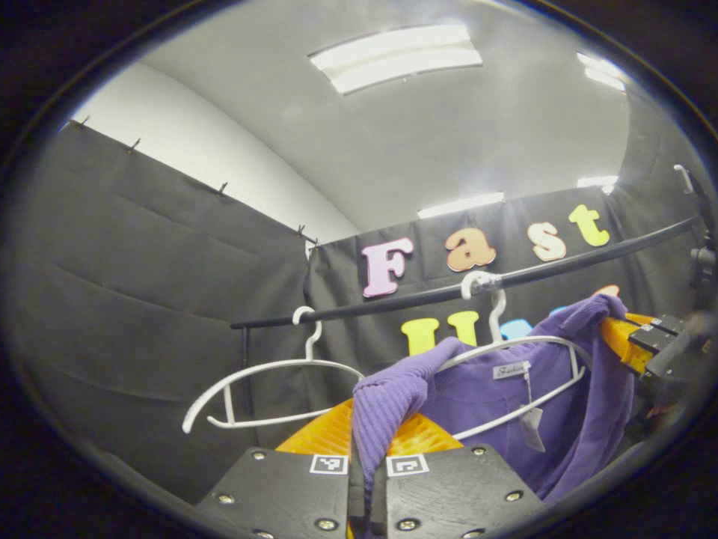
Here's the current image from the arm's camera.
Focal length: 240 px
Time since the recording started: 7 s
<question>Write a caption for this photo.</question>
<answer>Robotic grippers handle a purple garment on a white hanger.</answer>
<question>Could you check which is nearer to the camera, the spot at x=169, y=223 or the spot at x=436, y=196?</question>
<answer>The spot at x=169, y=223.</answer>
<question>Assess if the spot at x=519, y=241 is at a larger distance from the camera than the black rail @ x=557, y=268. Reply YES or NO.</question>
<answer>YES.</answer>
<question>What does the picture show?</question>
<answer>A gripper holds part of a purple garment beside white hangers on a black rail, with colourful letters on a dark backdrop behind.</answer>
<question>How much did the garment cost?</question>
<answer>Can't tell from the photo.</answer>
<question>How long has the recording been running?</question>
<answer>7 seconds</answer>
